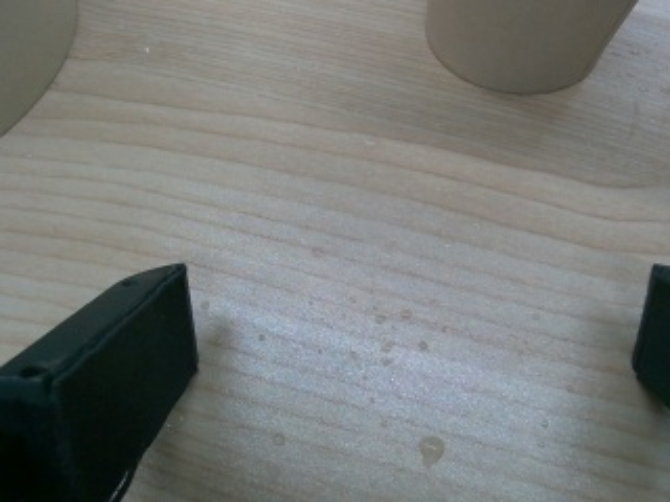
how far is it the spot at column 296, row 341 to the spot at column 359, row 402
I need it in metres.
approx. 0.019 m

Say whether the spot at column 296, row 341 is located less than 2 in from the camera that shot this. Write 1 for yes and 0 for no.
0

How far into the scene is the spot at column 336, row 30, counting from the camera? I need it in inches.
approx. 5.7 in

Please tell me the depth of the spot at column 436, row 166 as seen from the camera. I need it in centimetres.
approx. 11.8 cm

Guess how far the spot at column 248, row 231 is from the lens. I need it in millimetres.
approx. 114 mm

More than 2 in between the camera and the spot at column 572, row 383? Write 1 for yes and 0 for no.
1

